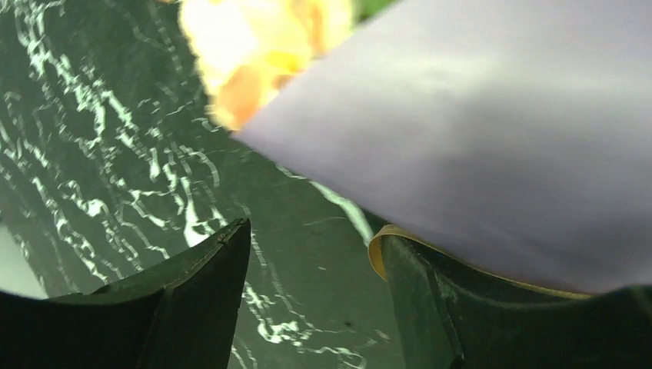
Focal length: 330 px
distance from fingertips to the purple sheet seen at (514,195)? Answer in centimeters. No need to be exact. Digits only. 9
